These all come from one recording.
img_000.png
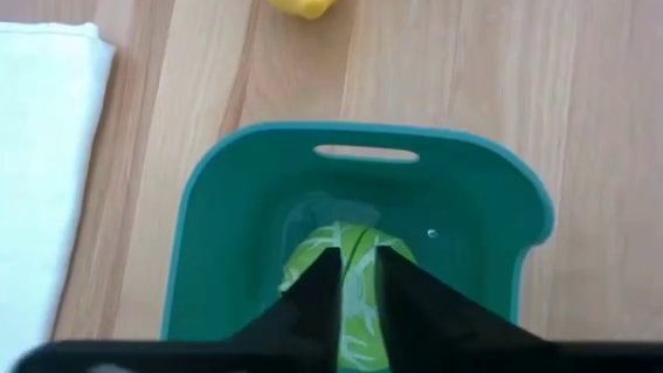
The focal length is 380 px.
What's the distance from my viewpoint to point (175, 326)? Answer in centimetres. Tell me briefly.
Estimated at 11.0 cm.
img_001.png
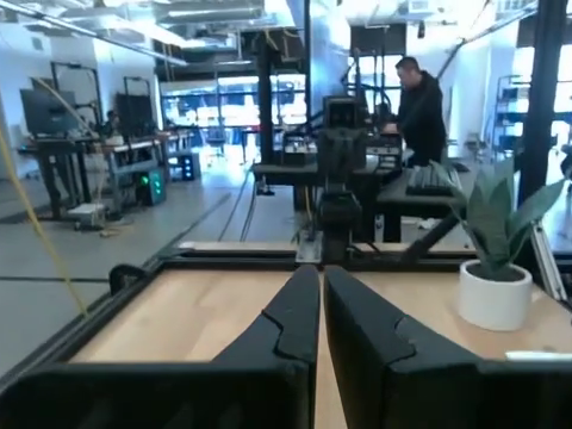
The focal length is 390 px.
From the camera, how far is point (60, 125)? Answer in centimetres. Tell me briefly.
Roughly 406.1 cm from the viewpoint.
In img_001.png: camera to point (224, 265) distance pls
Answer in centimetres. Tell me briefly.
Around 81.4 cm.
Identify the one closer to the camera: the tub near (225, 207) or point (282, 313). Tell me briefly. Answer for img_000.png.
Closer: point (282, 313)
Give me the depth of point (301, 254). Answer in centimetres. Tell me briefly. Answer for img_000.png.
Approximately 12.4 cm.
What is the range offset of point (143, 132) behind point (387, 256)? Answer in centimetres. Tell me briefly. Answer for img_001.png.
Roughly 417.7 cm farther from the camera.
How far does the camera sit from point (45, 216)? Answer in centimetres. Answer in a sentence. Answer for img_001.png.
That's 449.9 cm.
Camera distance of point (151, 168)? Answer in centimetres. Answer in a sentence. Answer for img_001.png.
The camera is 496.8 cm from point (151, 168).
